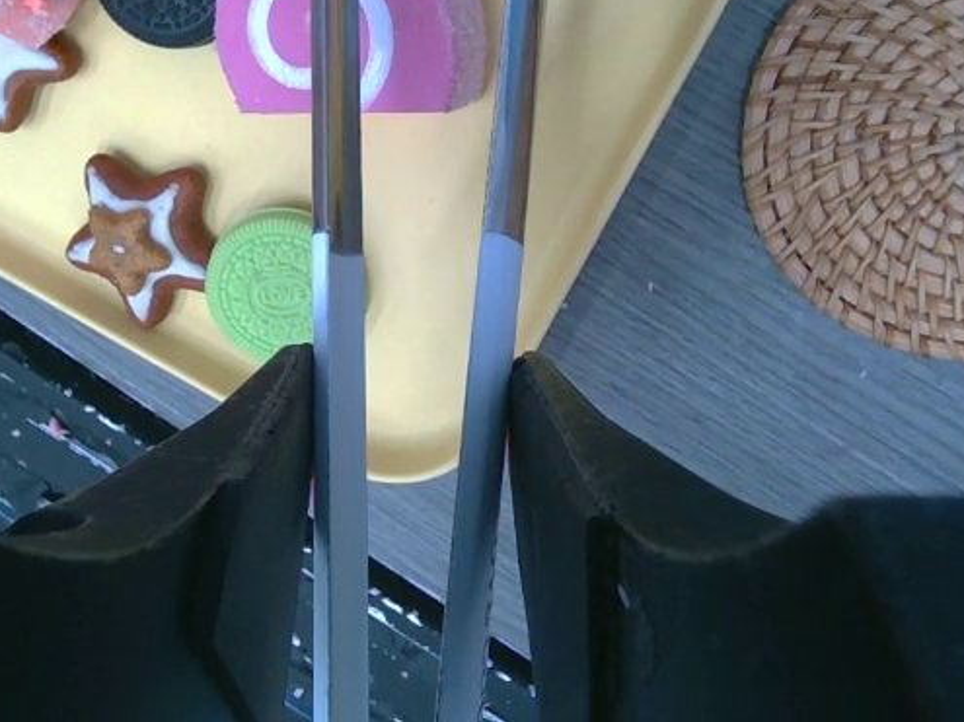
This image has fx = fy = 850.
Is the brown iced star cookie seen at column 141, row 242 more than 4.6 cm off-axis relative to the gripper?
Yes.
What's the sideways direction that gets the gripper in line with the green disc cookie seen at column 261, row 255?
Left.
